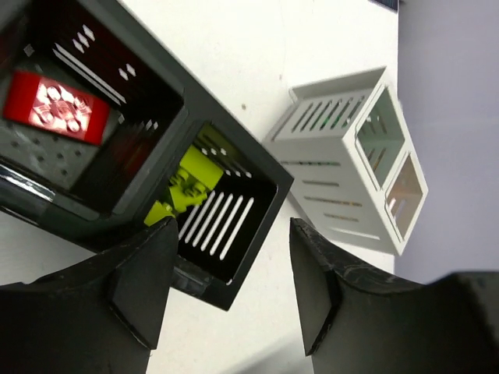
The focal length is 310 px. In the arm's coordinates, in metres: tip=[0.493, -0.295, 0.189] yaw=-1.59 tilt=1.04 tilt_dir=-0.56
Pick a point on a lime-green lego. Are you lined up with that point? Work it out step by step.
Lime-green lego: pixel (198, 174)
Spot straight below the gripper: (118, 201)
Error right in the image ≈ 0.031 m
Error up in the image ≈ 0.024 m
Image right, in the arm's axes = (cos(yaw), sin(yaw)) = (cos(-1.59), sin(-1.59)) = (-0.019, -1.000)
Image up, in the arm's axes = (-sin(yaw), cos(yaw)) = (1.000, -0.019)
Move = error right × image right + error up × image up = 0.031 × (-0.019, -1.000) + 0.024 × (1.000, -0.019) = (0.023, -0.031) m
Goal = tip + move = (0.493, -0.295) + (0.023, -0.031) = (0.516, -0.326) m
Length of the move = √(0.023² + (-0.031)²) = 0.039 m
Lined up (within 0.02 m)? 0.039 ≥ 0.02, so no
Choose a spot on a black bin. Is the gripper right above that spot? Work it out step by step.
Black bin: pixel (89, 194)
Spot straight below the gripper: (118, 201)
Error right in the image ≈ -0.042 m
Error up in the image ≈ 0.012 m
Image right, in the arm's axes = (cos(yaw), sin(yaw)) = (cos(-1.59), sin(-1.59)) = (-0.019, -1.000)
Image up, in the arm's axes = (-sin(yaw), cos(yaw)) = (1.000, -0.019)
Move = error right × image right + error up × image up = -0.042 × (-0.019, -1.000) + 0.012 × (1.000, -0.019) = (0.013, 0.042) m
Goal = tip + move = (0.493, -0.295) + (0.013, 0.042) = (0.506, -0.253) m
Length of the move = √(0.013² + 0.042²) = 0.044 m
Lined up (within 0.02 m)? 0.044 ≥ 0.02, so no
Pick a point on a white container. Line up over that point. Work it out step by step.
White container: pixel (341, 140)
Spot straight below the gripper: (118, 201)
Error right in the image ≈ 0.149 m
Error up in the image ≈ 0.054 m
Image right, in the arm's axes = (cos(yaw), sin(yaw)) = (cos(-1.59), sin(-1.59)) = (-0.019, -1.000)
Image up, in the arm's axes = (-sin(yaw), cos(yaw)) = (1.000, -0.019)
Move = error right × image right + error up × image up = 0.149 × (-0.019, -1.000) + 0.054 × (1.000, -0.019) = (0.051, -0.150) m
Goal = tip + move = (0.493, -0.295) + (0.051, -0.150) = (0.544, -0.445) m
Length of the move = √(0.051² + (-0.150)²) = 0.158 m
Already lined up (within 0.02 m)? 0.158 ≥ 0.02, so no
